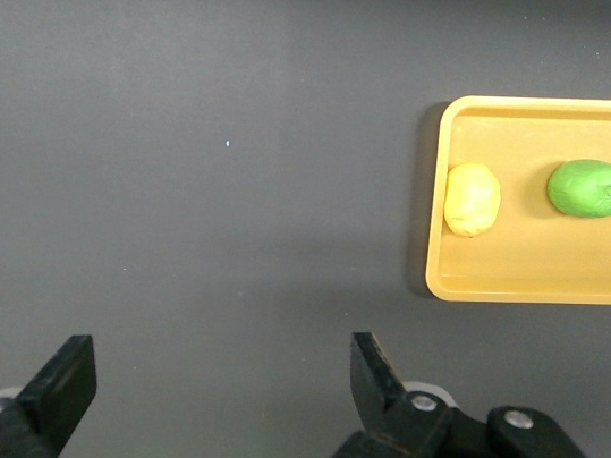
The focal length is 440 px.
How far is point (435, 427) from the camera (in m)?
0.096
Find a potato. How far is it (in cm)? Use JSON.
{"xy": [472, 198], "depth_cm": 52.4}
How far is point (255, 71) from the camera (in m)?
0.553
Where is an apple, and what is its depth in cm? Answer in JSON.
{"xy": [580, 187], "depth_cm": 51.3}
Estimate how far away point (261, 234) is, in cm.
58.4
